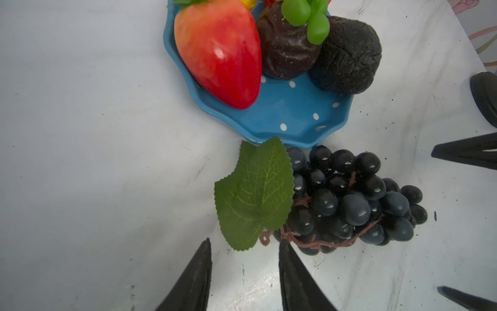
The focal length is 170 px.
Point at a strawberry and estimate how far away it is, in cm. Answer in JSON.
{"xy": [216, 36], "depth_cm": 10.5}
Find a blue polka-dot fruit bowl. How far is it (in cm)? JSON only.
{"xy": [295, 111], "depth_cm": 17.4}
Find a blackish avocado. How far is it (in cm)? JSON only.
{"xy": [342, 72], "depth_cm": 15.0}
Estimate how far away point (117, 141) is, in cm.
12.6
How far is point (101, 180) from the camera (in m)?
0.12
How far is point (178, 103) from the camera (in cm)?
14.6
